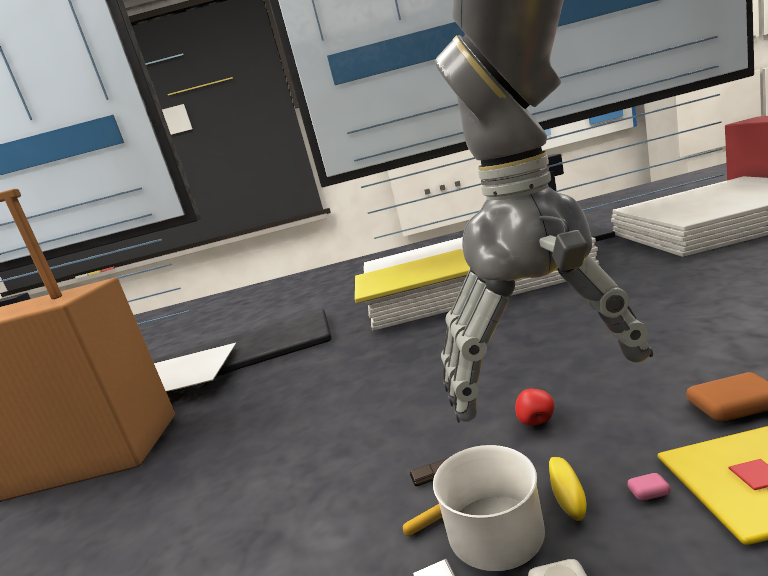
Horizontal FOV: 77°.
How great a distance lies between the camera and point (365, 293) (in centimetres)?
113.0

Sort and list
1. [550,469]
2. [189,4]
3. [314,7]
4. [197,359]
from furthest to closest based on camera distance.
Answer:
[189,4], [314,7], [197,359], [550,469]

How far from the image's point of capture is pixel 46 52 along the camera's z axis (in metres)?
1.19

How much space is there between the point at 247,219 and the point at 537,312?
13.263 feet

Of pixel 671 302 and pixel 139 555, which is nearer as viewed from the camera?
pixel 139 555

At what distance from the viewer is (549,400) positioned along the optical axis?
63.7 cm

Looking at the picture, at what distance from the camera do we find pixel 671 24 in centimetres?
130.2

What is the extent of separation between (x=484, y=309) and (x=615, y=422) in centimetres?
33.2

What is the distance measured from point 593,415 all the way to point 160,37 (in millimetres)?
4784

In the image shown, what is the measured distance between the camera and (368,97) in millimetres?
1312

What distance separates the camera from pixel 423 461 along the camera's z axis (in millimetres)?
643

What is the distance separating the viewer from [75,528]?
69.3 centimetres

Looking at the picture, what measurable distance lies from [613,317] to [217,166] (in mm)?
4558

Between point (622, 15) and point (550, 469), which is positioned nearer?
point (550, 469)

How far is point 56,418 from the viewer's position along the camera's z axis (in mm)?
776

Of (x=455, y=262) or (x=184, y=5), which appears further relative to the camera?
(x=184, y=5)

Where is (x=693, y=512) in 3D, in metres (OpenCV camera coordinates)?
(0.303, 0.219, 0.469)

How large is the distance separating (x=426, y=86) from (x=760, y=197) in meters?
0.87

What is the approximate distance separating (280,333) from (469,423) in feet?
2.17

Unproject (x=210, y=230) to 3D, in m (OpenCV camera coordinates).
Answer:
(-1.680, -0.557, 4.646)

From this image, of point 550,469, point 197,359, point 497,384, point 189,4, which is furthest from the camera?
point 189,4

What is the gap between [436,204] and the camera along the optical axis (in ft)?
15.39

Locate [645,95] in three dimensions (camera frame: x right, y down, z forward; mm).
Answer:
(739, -544, 1357)
